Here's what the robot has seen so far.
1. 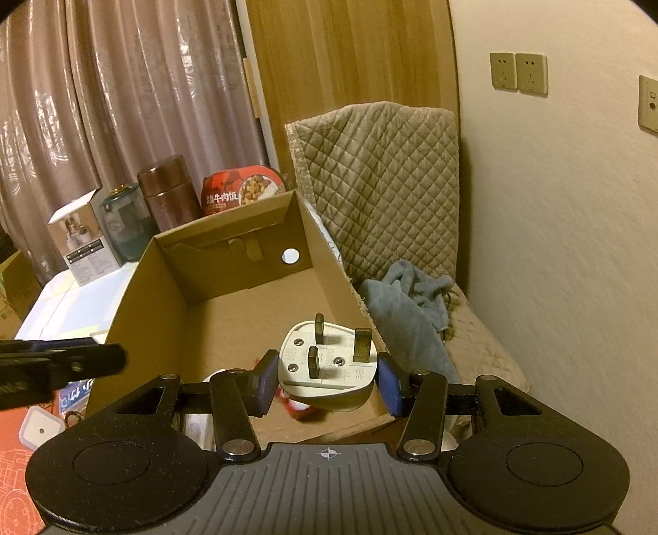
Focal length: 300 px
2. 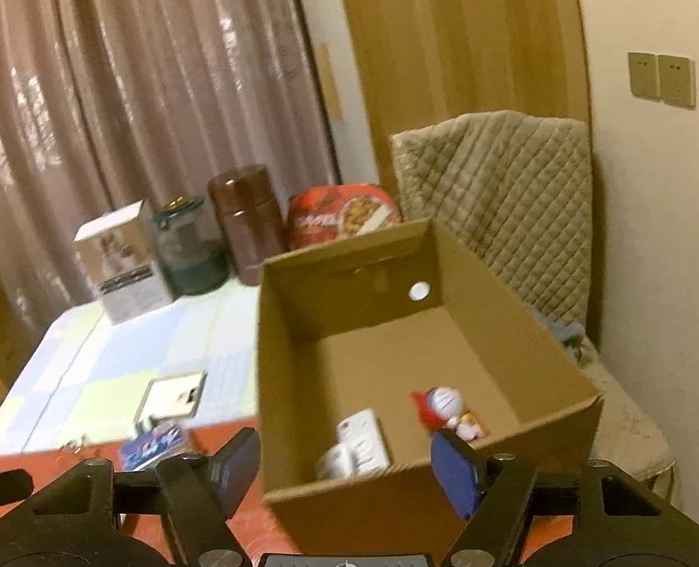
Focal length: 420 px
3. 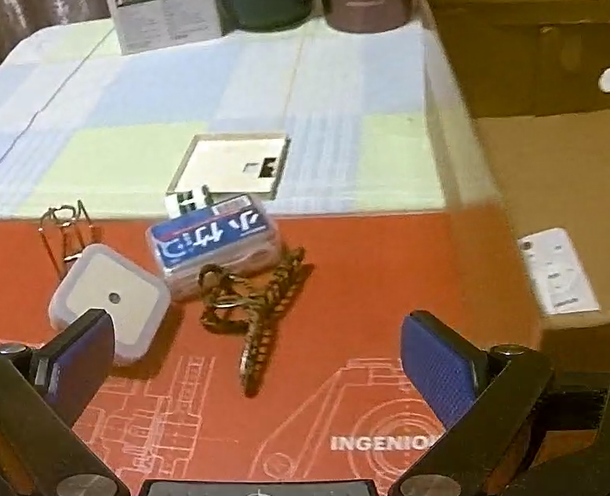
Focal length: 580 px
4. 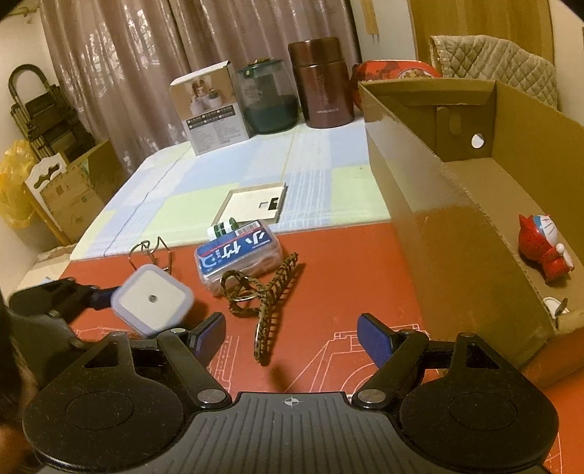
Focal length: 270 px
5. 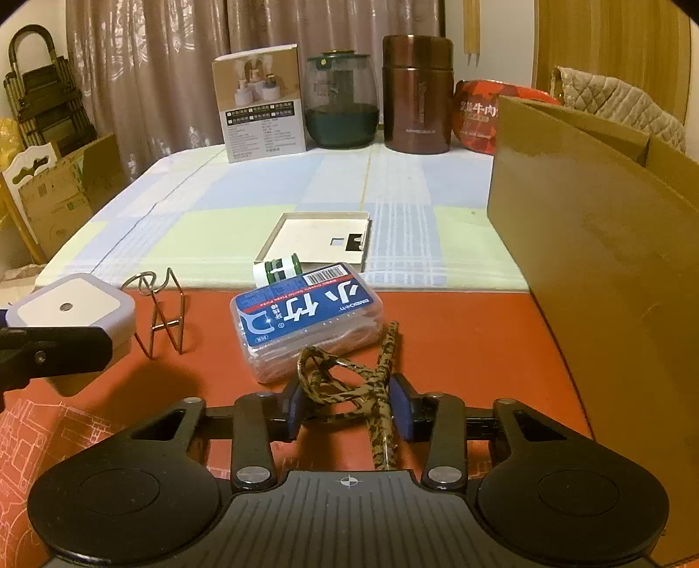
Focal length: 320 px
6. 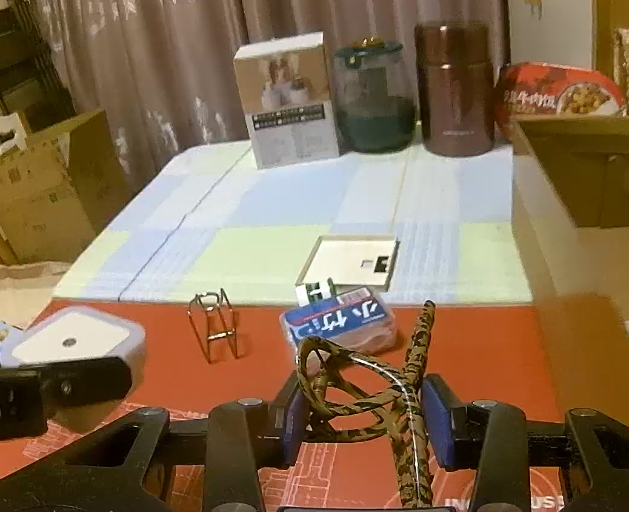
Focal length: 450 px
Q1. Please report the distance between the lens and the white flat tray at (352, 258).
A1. From the viewpoint of this photo, the white flat tray at (352, 258) is 0.462 meters away.

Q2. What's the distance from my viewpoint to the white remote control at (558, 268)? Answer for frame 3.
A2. The camera sees the white remote control at (558, 268) at a depth of 0.345 meters.

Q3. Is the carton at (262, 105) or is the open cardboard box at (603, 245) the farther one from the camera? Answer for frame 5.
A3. Comparing how far the carton at (262, 105) and the open cardboard box at (603, 245) are from the camera, the farther is the carton.

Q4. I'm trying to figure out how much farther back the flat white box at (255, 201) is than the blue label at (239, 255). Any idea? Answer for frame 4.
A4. The depth of the flat white box at (255, 201) exceeds that of the blue label at (239, 255) by 0.115 meters.

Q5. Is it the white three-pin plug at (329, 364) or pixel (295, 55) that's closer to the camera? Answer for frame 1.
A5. Of the two, the white three-pin plug at (329, 364) and pixel (295, 55), the one nearest the camera is the white three-pin plug at (329, 364).

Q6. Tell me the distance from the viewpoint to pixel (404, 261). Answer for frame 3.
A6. The depth of pixel (404, 261) is 0.393 meters.

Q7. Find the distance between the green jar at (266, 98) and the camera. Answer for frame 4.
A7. The green jar at (266, 98) lies at roughly 0.501 meters from the camera.

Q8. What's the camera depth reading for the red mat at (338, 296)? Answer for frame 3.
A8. In camera coordinates, the red mat at (338, 296) has a depth of 0.377 meters.

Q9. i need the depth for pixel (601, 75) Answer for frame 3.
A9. The z-distance from the camera to pixel (601, 75) is 0.462 meters.

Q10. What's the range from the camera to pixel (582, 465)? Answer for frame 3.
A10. Pixel (582, 465) lies at roughly 0.063 meters from the camera.

